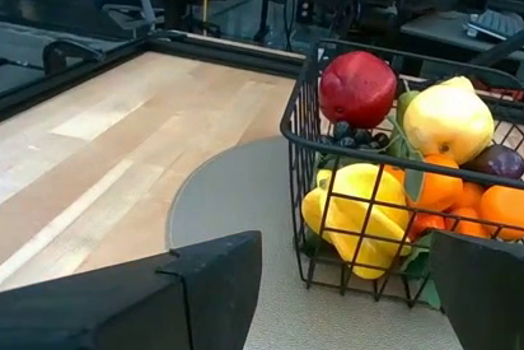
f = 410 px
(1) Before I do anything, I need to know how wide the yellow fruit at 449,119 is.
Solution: Side to side, the width of the yellow fruit at 449,119 is about 7.5 cm.
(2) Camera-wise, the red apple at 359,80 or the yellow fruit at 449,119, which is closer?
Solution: The red apple at 359,80 and the yellow fruit at 449,119 differ in depth, and the closer of them is the yellow fruit.
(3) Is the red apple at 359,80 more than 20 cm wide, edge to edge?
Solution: no
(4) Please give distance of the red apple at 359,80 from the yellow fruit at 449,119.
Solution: In the real scene, the red apple at 359,80 and the yellow fruit at 449,119 are separated by 12.2 cm, point to point.
